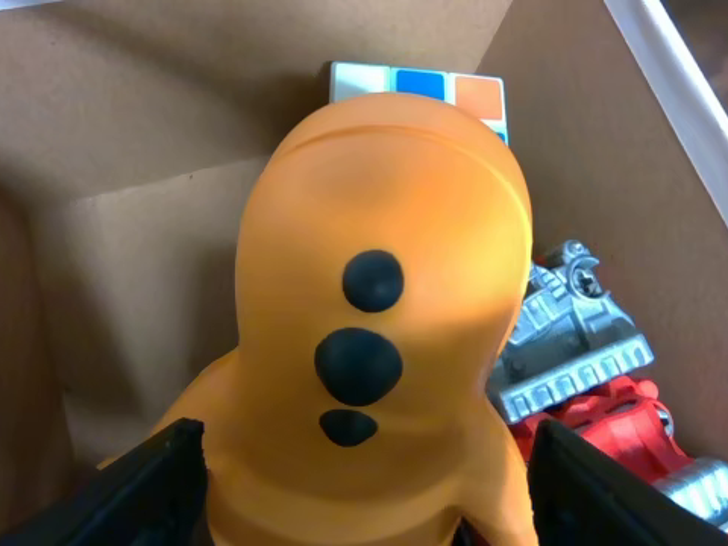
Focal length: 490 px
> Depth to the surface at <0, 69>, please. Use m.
0.123 m.
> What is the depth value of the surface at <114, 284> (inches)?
7.2 in.
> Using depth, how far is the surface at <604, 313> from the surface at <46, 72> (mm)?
166 mm.
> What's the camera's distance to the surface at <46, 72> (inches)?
5.1 in.
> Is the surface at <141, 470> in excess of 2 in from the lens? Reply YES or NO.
YES.
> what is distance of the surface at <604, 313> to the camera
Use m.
0.138 m.
